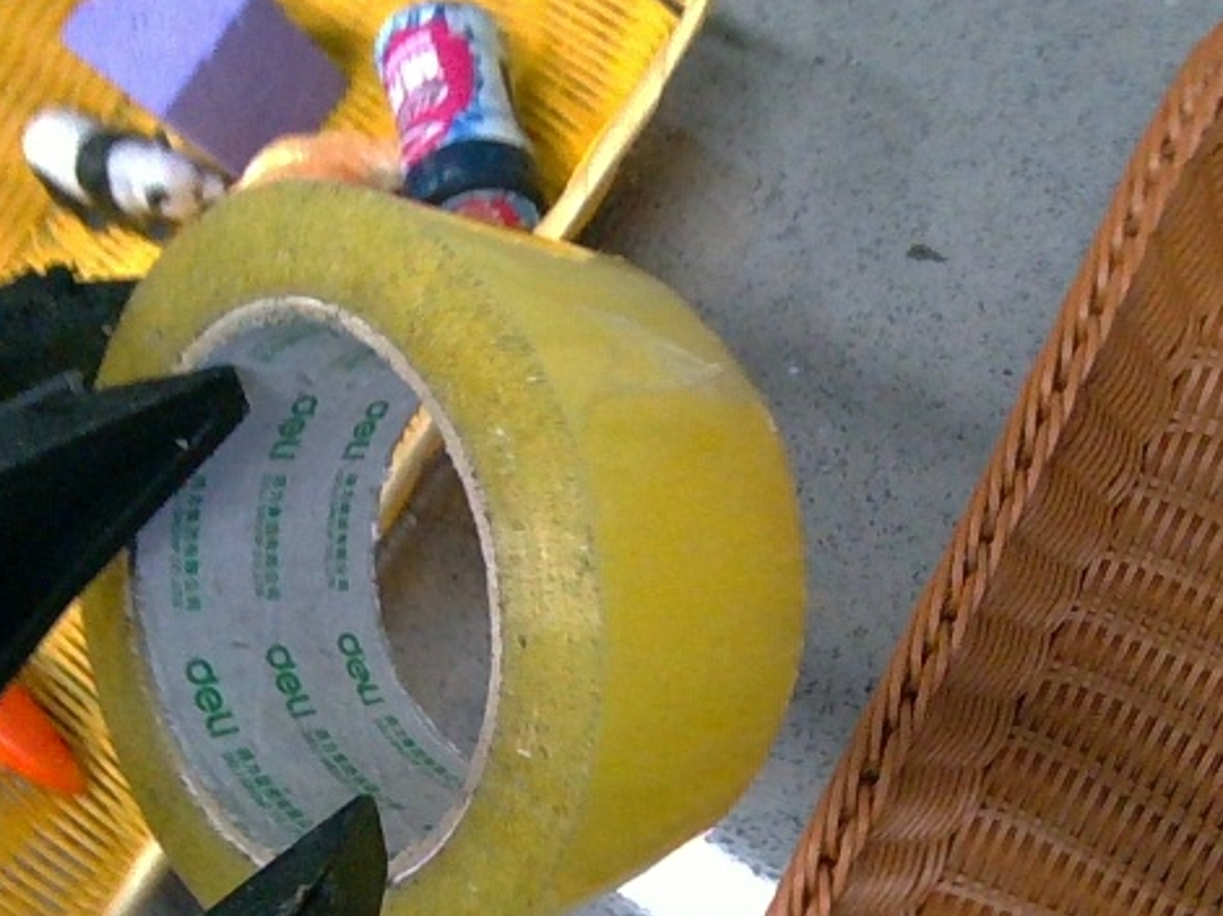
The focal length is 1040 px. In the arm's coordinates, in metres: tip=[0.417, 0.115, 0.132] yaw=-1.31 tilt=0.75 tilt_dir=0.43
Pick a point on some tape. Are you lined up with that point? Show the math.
Tape: at (612, 448)
Where the gripper would land if it went straight down: (831, 821)
Offset right in the image ≈ -0.021 m
Offset up in the image ≈ 0.042 m
Image right, in the arm's axes = (cos(yaw), sin(yaw)) = (cos(-1.31), sin(-1.31)) = (0.258, -0.966)
Image up, in the arm's axes = (-sin(yaw), cos(yaw)) = (0.966, 0.258)
Move = offset right · image right + offset up · image up = -0.021 · (0.258, -0.966) + 0.042 · (0.966, 0.258) = (0.035, 0.031) m
Target = tip + move = (0.417, 0.115) + (0.035, 0.031) = (0.452, 0.146) m
Distance to move = √(0.035² + 0.031²) = 0.047 m
Lined up (within 0.02 m)? 0.047 ≥ 0.02, so no
